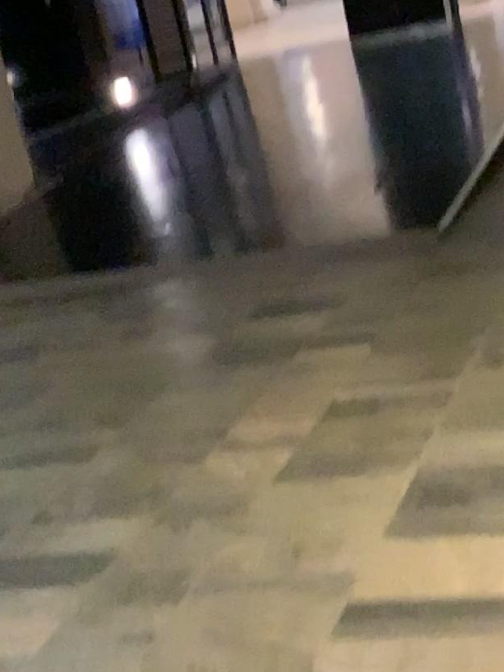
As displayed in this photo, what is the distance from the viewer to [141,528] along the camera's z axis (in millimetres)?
3796

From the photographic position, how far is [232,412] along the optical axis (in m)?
4.60

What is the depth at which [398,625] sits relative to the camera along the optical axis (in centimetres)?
293

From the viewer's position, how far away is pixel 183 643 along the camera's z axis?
3.07 metres

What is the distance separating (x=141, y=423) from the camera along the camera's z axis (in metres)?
4.67

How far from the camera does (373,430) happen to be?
4.12 meters

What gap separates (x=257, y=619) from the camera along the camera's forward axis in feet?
10.2
